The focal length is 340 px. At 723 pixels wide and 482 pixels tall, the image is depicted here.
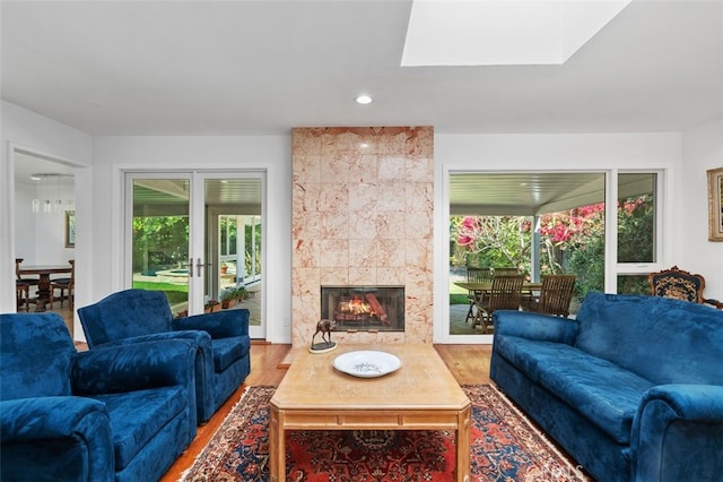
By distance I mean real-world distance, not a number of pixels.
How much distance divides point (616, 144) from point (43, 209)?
10.4m

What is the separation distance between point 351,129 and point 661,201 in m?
3.70

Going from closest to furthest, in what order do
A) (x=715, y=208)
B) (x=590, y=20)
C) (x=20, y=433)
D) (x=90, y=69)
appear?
1. (x=20, y=433)
2. (x=590, y=20)
3. (x=90, y=69)
4. (x=715, y=208)

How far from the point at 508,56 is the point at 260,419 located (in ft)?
9.96

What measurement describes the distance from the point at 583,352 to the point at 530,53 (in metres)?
2.16

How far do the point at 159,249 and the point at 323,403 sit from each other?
3504mm

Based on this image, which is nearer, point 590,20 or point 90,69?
point 590,20

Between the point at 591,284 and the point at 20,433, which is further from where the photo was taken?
the point at 591,284

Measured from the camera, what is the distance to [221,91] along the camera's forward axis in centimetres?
277

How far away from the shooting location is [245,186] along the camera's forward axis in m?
4.14

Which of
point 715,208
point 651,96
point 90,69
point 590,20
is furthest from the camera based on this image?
point 715,208

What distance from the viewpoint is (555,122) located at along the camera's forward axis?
3537 mm

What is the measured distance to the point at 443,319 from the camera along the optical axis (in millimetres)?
3979

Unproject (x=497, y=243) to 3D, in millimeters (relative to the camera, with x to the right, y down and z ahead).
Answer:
(1681, 35, 4148)

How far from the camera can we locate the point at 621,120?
3.45m

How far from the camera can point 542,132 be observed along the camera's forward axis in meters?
3.87

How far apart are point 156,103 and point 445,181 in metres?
3.03

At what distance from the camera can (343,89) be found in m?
2.75

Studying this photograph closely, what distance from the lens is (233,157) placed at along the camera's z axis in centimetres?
400

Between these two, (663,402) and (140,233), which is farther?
(140,233)

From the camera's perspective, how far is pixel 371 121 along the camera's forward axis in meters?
3.54

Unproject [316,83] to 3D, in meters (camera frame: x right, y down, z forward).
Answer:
(-0.35, -1.23, 2.63)

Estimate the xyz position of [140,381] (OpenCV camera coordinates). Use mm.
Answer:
(-1193, 760, 1815)
